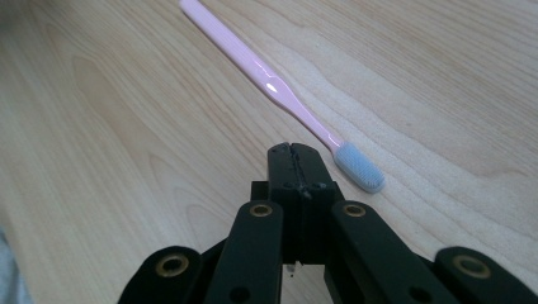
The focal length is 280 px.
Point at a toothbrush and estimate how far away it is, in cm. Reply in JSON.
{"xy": [360, 170], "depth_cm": 13.6}
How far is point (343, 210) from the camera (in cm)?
7.2
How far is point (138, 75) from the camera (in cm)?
20.4
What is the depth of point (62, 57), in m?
0.23
